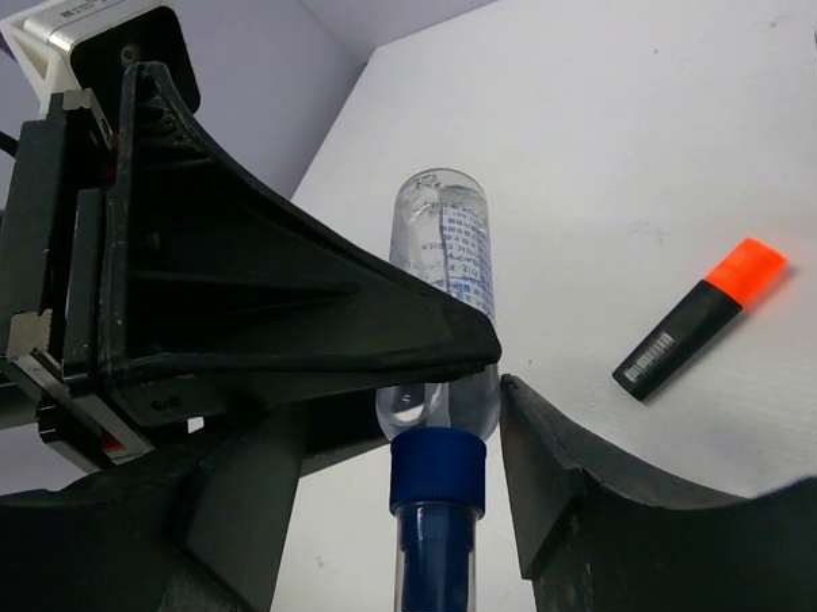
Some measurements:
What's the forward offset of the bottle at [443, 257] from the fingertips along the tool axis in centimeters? 2.7 cm
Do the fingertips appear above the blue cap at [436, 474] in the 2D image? yes
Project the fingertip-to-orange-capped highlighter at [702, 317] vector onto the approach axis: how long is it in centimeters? 10.2 cm
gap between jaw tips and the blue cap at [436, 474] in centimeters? 4.2 cm
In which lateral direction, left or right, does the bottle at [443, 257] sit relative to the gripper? right
